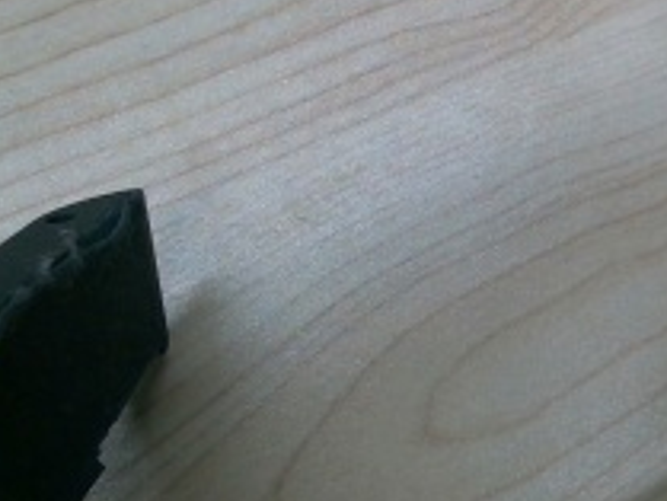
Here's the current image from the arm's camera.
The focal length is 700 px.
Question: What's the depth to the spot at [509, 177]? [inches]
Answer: about 4.0 inches

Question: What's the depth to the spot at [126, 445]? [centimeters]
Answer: about 9.5 centimeters

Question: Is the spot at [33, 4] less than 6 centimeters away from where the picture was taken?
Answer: no

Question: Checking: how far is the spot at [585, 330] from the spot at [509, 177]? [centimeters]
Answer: about 2.6 centimeters

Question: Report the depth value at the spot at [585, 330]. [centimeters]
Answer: about 9.2 centimeters

